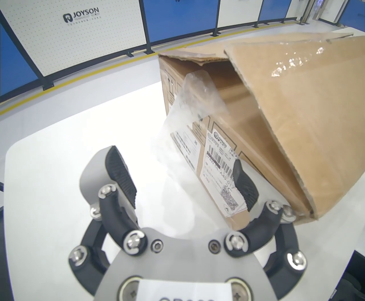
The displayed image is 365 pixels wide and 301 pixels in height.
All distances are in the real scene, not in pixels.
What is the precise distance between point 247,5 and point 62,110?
151.23 inches

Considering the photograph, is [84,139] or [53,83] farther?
[53,83]

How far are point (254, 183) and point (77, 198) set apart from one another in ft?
0.956

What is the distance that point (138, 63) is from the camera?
1871mm

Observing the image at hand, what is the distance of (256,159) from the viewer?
3.80 inches

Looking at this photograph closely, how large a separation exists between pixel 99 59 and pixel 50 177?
2.215m

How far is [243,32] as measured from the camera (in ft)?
8.975

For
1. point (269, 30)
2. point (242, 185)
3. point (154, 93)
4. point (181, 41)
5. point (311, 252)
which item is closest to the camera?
point (242, 185)

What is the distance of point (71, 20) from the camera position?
1365mm

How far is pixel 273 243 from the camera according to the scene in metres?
0.192

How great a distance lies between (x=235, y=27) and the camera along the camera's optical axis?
276.6 centimetres

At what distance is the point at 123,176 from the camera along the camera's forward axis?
10.3 cm

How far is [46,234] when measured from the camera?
0.204 metres

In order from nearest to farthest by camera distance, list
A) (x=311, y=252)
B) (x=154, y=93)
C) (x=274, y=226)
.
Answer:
1. (x=274, y=226)
2. (x=311, y=252)
3. (x=154, y=93)

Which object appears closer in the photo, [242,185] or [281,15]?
[242,185]

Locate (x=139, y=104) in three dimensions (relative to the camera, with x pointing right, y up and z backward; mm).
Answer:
(-131, 131, -379)

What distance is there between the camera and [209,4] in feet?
7.067

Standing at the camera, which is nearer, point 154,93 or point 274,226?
point 274,226

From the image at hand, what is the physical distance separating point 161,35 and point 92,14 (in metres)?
0.970

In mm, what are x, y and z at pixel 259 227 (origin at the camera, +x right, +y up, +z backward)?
(36, -38, -65)

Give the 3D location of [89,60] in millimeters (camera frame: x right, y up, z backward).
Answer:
(-1294, 1214, -1730)

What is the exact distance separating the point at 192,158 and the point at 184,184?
0.174 ft

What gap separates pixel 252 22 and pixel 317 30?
2484 mm
